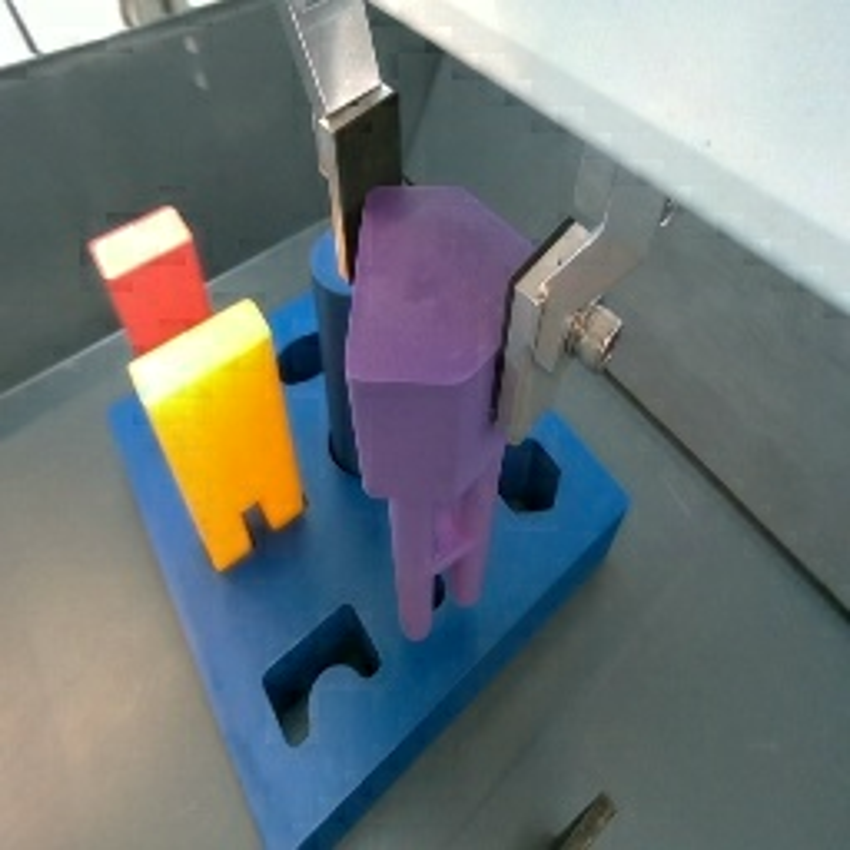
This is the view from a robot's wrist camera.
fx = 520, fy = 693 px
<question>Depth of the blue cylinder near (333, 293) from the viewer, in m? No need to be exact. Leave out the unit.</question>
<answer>0.23</answer>
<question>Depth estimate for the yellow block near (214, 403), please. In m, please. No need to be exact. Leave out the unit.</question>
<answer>0.21</answer>
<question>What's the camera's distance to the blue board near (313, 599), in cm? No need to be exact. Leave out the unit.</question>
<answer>27</answer>
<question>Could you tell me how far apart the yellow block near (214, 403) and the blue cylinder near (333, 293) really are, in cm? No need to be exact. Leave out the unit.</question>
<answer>6</answer>
